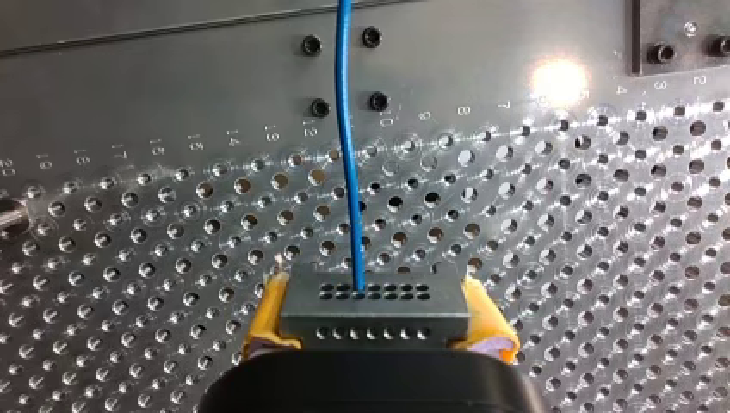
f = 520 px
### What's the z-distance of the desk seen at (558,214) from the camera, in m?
approx. 0.282 metres

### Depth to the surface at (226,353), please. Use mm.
approx. 302 millimetres

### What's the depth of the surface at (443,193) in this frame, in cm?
approx. 27.8 centimetres

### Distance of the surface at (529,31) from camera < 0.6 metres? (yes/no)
yes

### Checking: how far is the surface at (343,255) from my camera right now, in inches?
approx. 11.3 inches

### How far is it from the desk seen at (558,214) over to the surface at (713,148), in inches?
approx. 3.4 inches

